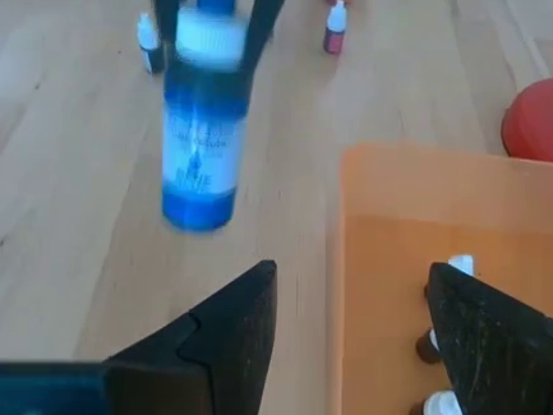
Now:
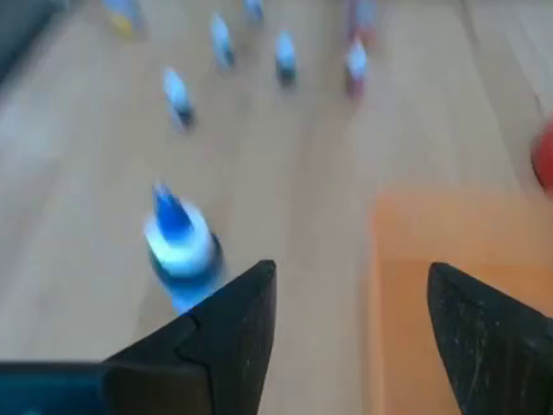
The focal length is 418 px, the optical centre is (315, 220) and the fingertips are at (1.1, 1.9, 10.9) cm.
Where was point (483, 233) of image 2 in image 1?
[448, 192]
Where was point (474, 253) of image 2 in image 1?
[439, 214]
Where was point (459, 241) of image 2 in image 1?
[425, 201]
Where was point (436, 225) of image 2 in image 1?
[403, 182]
